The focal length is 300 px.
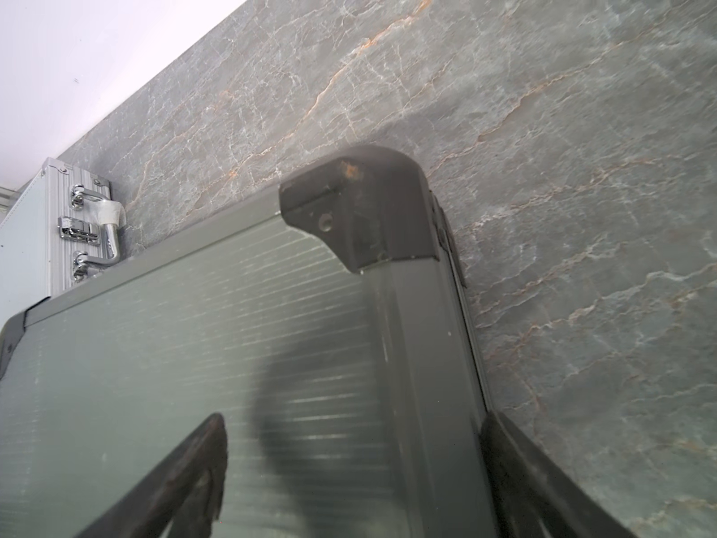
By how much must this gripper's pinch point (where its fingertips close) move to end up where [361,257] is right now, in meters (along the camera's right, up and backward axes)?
(0.003, 0.052, -0.006)

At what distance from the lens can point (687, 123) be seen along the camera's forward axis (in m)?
0.147

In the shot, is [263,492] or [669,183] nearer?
[263,492]

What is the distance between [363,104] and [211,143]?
18.0 centimetres

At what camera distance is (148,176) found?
14.12 inches

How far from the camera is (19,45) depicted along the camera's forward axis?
364mm

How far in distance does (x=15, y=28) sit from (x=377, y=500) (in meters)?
0.600

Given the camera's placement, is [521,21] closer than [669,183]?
No

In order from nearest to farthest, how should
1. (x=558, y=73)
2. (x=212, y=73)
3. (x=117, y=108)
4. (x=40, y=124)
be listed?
(x=558, y=73) < (x=212, y=73) < (x=117, y=108) < (x=40, y=124)

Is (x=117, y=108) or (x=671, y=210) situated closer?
(x=671, y=210)

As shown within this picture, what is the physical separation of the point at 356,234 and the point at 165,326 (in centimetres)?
10.4

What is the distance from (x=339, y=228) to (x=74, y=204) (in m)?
0.399

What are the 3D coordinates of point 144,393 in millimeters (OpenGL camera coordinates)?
(-100, -54, -139)

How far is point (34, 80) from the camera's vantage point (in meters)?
0.406

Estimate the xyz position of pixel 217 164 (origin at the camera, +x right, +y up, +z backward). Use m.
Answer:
(-0.145, 0.100, -0.302)

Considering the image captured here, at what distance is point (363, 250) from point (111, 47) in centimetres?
50.5

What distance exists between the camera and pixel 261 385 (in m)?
0.113

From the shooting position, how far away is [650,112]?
0.504 feet

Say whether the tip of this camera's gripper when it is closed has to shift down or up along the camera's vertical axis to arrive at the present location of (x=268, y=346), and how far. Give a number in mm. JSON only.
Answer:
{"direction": "up", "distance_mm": 21}

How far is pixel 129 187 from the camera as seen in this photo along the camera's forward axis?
37.5cm

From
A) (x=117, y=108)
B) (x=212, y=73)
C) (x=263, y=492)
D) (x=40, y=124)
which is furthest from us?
(x=40, y=124)

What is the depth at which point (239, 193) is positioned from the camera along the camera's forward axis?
27.9 centimetres

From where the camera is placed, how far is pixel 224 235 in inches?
5.19

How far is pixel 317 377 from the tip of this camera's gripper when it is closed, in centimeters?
2.0

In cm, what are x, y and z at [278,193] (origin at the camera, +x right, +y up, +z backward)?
(-3.3, 2.9, -12.3)

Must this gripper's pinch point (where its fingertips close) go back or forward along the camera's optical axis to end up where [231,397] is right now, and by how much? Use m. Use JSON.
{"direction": "forward", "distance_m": 0.022}

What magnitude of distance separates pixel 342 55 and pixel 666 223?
0.244m
